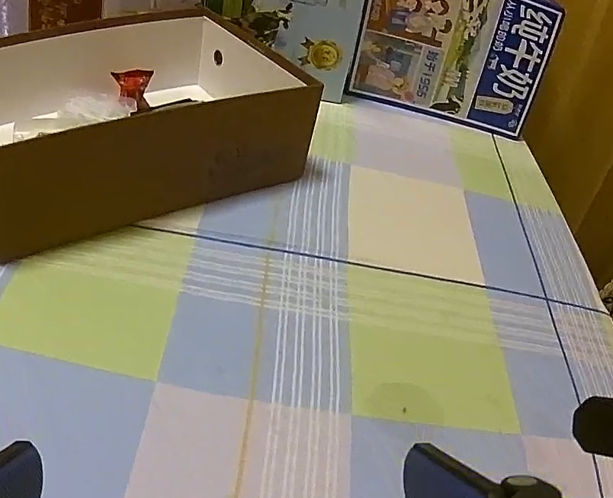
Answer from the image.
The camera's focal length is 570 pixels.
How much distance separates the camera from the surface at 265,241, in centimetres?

54.3 centimetres

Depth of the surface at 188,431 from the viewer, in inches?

14.6 inches

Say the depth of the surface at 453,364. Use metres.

0.473 metres

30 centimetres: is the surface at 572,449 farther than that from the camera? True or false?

true

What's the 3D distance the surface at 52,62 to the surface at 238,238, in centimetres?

31.9 centimetres

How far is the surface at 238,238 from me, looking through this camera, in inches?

21.2 inches

